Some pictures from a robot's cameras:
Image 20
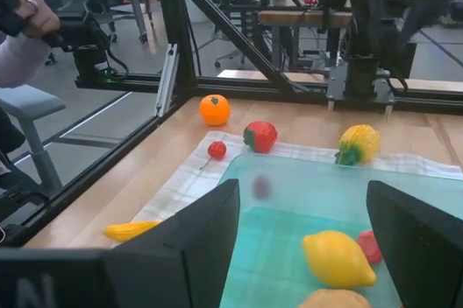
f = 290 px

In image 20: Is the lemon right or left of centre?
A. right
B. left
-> A.
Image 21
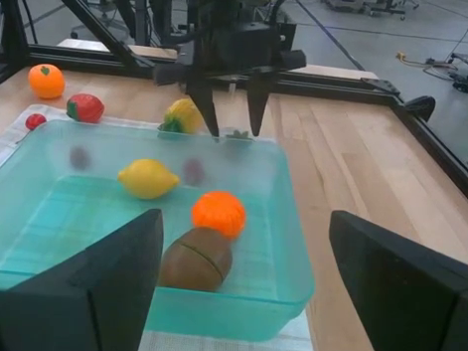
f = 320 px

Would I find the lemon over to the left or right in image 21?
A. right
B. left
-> B.
